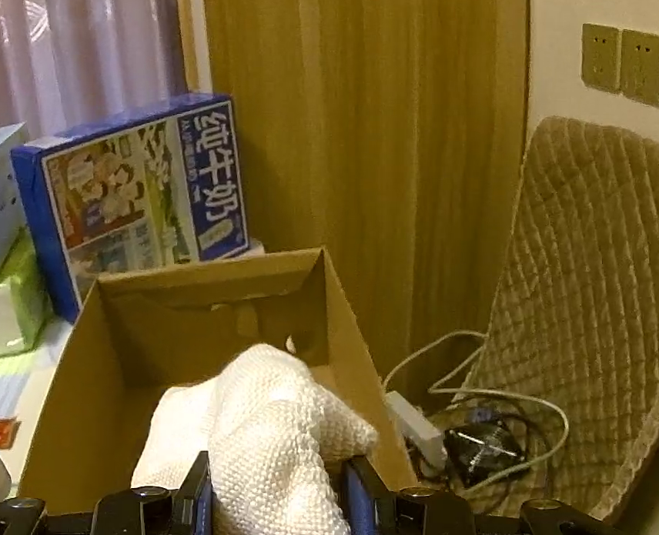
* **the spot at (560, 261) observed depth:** 77.5 centimetres
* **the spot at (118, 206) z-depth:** 64.5 centimetres
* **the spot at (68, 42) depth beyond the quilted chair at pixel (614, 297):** 71.2 centimetres
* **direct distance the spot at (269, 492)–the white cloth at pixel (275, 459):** 0.7 centimetres
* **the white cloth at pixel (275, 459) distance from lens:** 11.2 centimetres
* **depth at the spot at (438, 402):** 103.7 centimetres
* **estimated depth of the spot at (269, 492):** 10.8 centimetres
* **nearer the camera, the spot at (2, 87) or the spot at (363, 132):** the spot at (363, 132)
